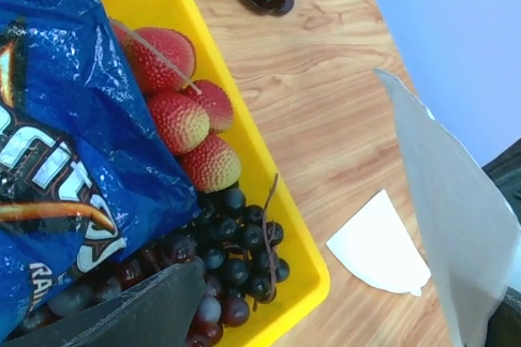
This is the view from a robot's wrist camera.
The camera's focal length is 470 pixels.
With respect to the gripper tips, the lateral displacement of the blue chip bag at (10, 135) is 12.1 centimeters left.
Projected onto the approach axis, the distance from the fingertips to the blue chip bag at (10, 135) comes to 5.6 centimeters.
